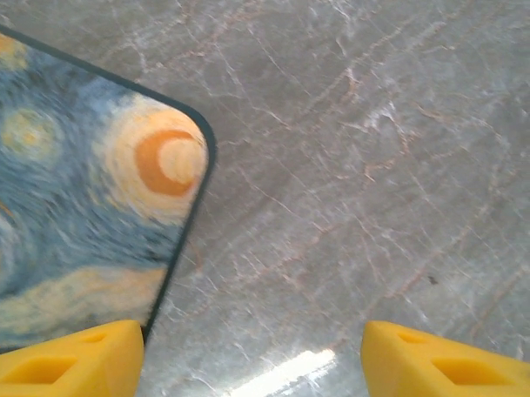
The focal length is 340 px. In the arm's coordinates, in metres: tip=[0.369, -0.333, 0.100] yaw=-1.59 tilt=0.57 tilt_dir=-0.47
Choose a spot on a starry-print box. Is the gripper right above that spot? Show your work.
Starry-print box: pixel (60, 217)
Going straight down, the gripper lands at: (209, 287)
Offset right in the image ≈ -0.050 m
Offset up in the image ≈ 0.034 m
Image right, in the arm's axes = (cos(yaw), sin(yaw)) = (cos(-1.59), sin(-1.59)) = (-0.019, -1.000)
Image up, in the arm's axes = (-sin(yaw), cos(yaw)) = (1.000, -0.019)
Move = offset right × image right + offset up × image up = -0.050 × (-0.019, -1.000) + 0.034 × (1.000, -0.019) = (0.035, 0.049) m
Goal = tip + move = (0.369, -0.333) + (0.035, 0.049) = (0.404, -0.284) m
Length of the move = √(0.035² + 0.049²) = 0.060 m
Lined up (within 0.02 m)? 0.060 ≥ 0.02, so no
